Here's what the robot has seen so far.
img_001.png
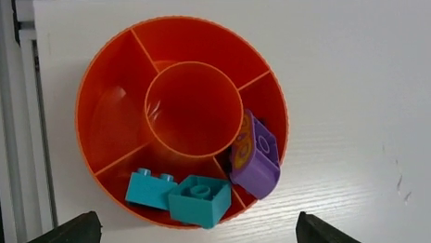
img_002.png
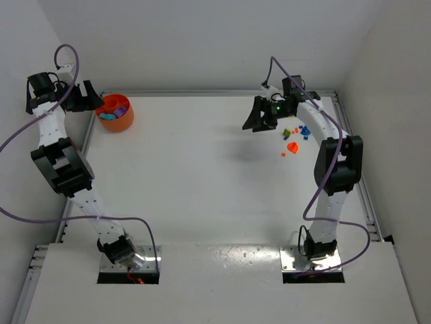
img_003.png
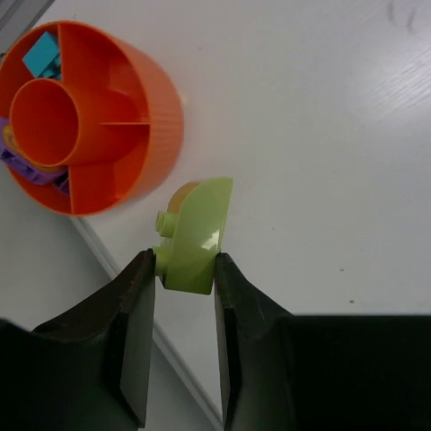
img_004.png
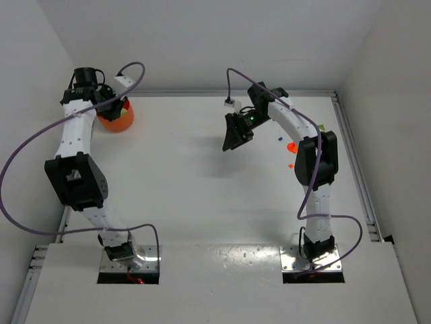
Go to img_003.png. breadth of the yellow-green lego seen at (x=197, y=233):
27 mm
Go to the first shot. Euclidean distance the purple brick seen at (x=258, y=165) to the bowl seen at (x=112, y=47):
128 mm
